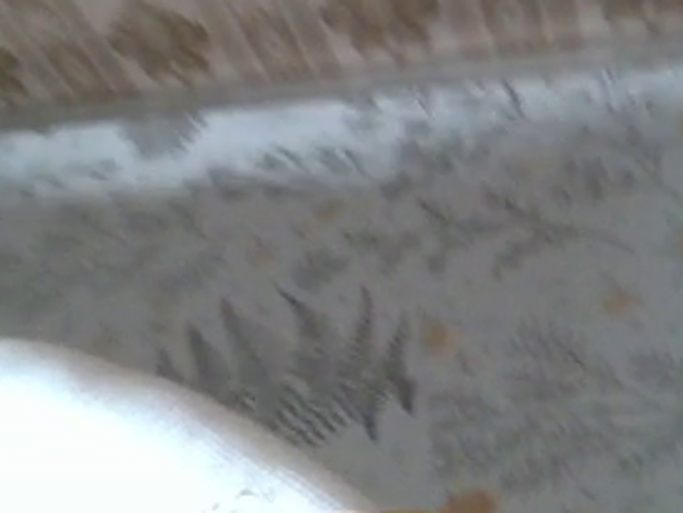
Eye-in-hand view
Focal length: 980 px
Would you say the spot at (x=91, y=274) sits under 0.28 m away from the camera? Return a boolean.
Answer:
False
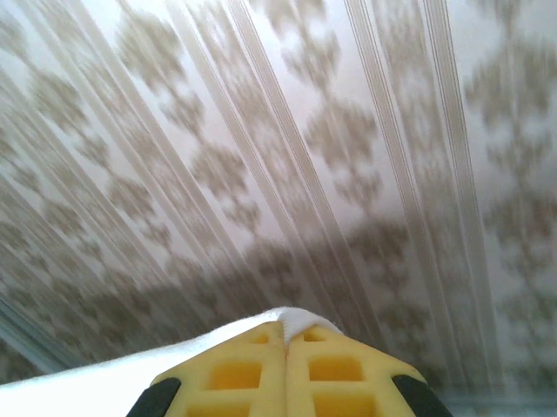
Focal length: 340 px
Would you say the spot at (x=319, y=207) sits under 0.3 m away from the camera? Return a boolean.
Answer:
False
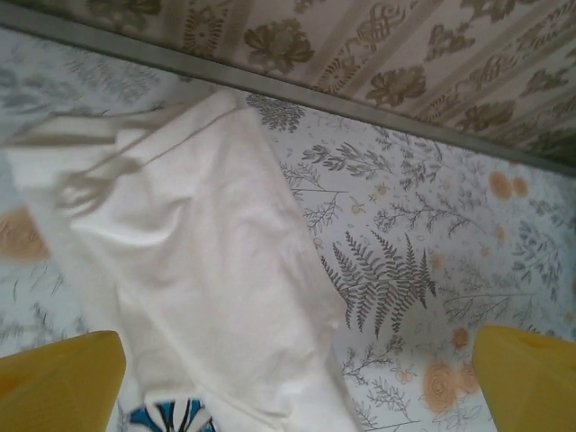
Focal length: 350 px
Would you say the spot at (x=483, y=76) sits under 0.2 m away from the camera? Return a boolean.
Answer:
False
